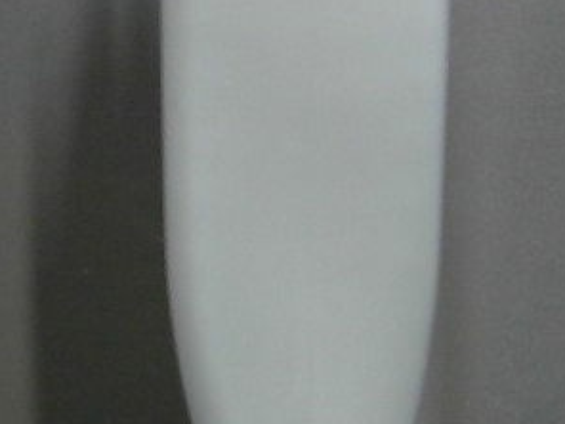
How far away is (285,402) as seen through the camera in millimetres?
120

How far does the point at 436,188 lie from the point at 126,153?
12.3cm

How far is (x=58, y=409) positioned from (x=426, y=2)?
16.2cm

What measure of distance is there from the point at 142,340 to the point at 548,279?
0.112m

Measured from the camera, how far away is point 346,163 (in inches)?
4.82

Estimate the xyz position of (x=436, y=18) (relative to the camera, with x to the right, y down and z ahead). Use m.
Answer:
(0.023, -0.029, 0.133)

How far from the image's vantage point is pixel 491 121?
24.5cm

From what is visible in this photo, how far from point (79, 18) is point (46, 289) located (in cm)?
7.5

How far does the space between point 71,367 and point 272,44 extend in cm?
14.8

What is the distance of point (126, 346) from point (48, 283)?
0.090 ft

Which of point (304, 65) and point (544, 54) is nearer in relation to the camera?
point (304, 65)

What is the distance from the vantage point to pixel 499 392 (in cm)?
24.9

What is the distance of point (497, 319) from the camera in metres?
0.248

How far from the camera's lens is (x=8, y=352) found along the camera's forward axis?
0.240 meters

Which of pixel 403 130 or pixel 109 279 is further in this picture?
pixel 109 279

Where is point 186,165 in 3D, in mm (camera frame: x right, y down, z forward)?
(-14, -7, 123)

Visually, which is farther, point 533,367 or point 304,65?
point 533,367

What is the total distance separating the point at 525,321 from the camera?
248 millimetres

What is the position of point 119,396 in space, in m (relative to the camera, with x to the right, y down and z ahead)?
(-0.044, 0.050, 0.242)

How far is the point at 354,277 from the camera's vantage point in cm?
12.2

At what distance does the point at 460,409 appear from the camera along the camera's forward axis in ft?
0.814
